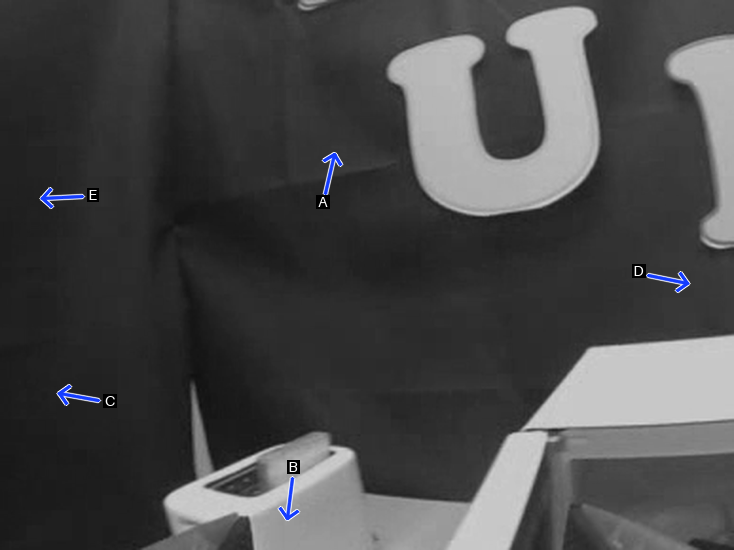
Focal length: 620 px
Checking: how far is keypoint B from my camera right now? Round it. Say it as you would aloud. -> Twenty-one inches.
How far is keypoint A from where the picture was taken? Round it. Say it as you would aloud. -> Thirty-seven inches.
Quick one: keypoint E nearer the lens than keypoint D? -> No.
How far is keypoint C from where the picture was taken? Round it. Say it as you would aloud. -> Thirty-one inches.
